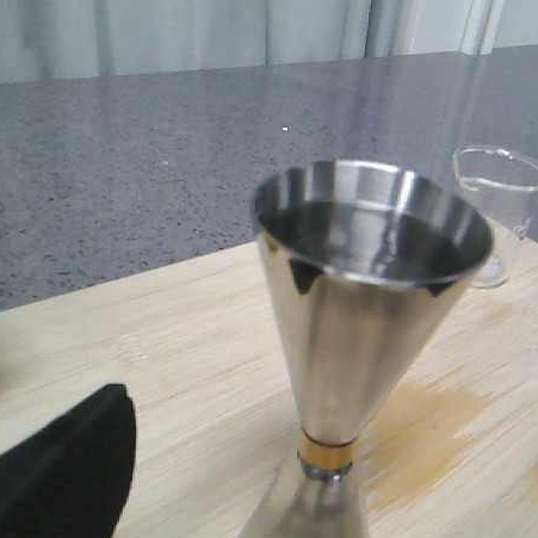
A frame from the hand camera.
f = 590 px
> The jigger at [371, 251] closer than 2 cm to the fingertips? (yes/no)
no
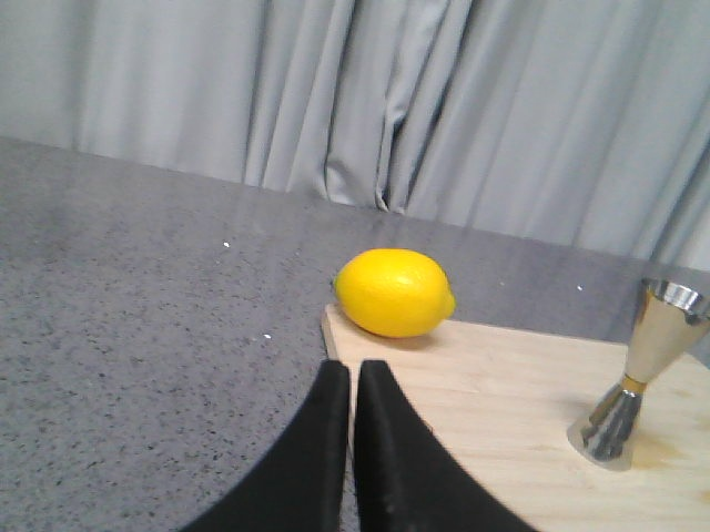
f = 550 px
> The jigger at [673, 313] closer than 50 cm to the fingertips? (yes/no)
yes
